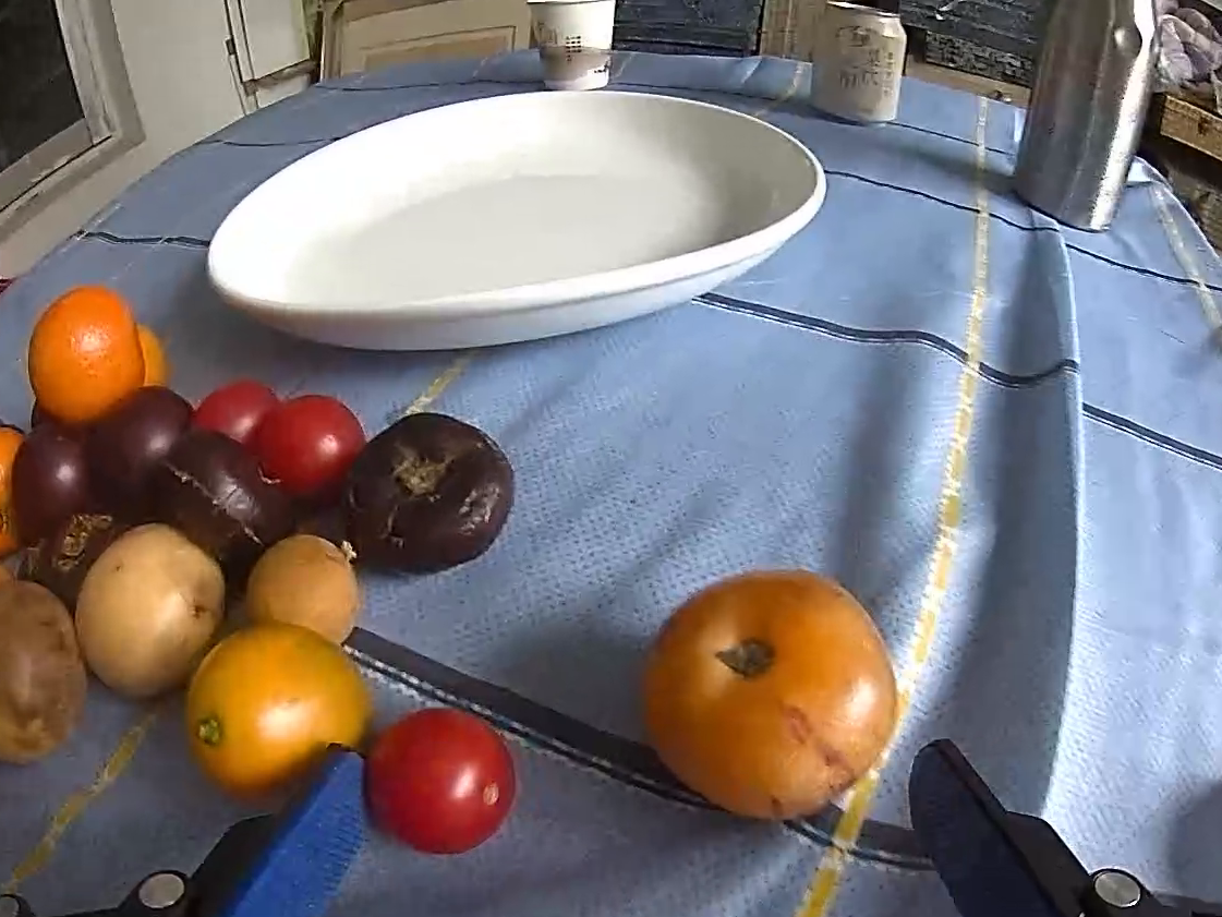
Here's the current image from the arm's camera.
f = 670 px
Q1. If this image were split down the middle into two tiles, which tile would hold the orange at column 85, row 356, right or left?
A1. Left.

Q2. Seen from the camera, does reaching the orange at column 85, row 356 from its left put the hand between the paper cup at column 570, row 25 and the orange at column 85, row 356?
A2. No.

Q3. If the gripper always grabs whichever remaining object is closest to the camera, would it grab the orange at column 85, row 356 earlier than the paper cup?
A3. Yes.

